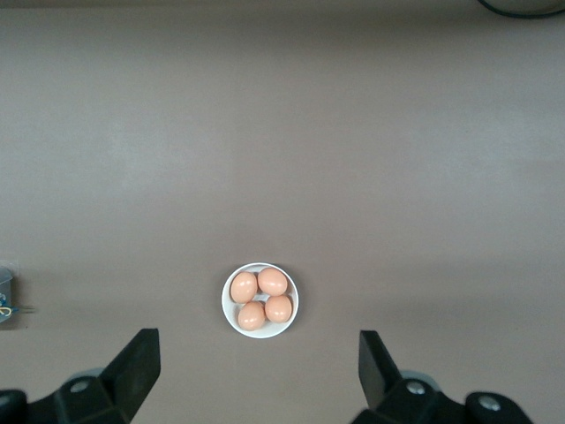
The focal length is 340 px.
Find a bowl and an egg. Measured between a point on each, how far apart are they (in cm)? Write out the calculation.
Bowl: pixel (271, 329), depth ≈ 53.4 cm
Egg: pixel (244, 284), depth ≈ 52.2 cm
Gap across the image ≈ 8.3 cm
Depth gap = 53.4 - 52.2 = 1.2 cm
Total distance = √(gap across the image² + depth gap²) = √(8.3² + 1.2²) = 8.4 cm
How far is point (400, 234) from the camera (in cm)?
55.9
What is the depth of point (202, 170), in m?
0.563
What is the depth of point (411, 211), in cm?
55.6
